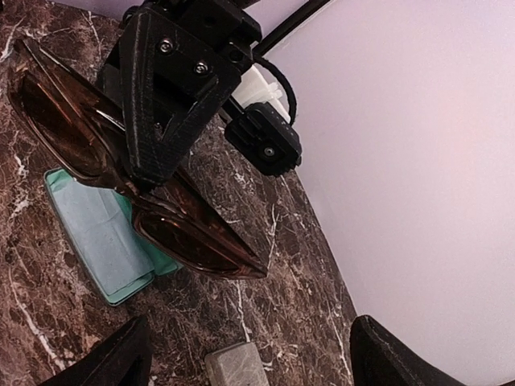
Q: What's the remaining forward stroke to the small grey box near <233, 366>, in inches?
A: Roughly 4.0 in.
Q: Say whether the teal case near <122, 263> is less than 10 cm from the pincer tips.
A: No.
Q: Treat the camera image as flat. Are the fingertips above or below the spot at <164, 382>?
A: Above.
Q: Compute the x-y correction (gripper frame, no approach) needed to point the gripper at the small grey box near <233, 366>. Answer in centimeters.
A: Left 2.0 cm, down 21.4 cm.
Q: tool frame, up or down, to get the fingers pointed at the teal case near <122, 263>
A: Down.
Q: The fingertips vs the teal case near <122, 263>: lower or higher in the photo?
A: Lower.
